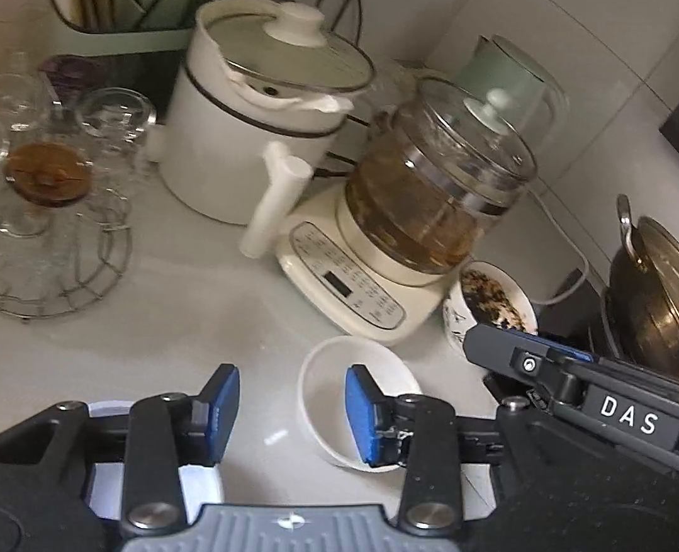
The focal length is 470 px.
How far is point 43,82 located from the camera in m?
0.289

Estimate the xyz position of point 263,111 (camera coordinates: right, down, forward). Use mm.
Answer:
(-61, -136, 368)

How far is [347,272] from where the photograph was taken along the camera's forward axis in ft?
1.515

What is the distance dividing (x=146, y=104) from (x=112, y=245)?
13.5cm

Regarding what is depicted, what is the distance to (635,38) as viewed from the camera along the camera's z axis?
671 mm

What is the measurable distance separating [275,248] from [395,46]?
626mm

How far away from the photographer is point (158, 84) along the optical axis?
17.87 inches

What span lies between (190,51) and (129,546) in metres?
0.417

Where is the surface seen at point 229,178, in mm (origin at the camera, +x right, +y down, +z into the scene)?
(-100, -90, 418)

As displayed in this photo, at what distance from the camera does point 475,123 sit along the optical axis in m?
0.398

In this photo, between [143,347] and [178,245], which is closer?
[143,347]

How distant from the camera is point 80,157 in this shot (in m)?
0.266

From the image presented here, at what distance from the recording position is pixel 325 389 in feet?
1.335

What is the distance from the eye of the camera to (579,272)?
2.683ft

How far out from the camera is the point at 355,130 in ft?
2.320

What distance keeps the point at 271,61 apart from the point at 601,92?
2.356 feet

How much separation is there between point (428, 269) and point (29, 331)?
0.371m

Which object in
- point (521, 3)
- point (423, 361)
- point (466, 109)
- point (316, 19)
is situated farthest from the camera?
point (521, 3)

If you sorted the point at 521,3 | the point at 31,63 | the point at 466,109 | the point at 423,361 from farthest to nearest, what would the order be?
the point at 521,3
the point at 423,361
the point at 466,109
the point at 31,63

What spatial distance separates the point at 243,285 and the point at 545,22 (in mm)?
801

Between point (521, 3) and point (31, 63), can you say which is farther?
point (521, 3)

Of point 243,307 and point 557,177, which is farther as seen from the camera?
point 557,177

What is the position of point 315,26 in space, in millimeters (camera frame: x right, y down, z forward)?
(-17, -222, 377)
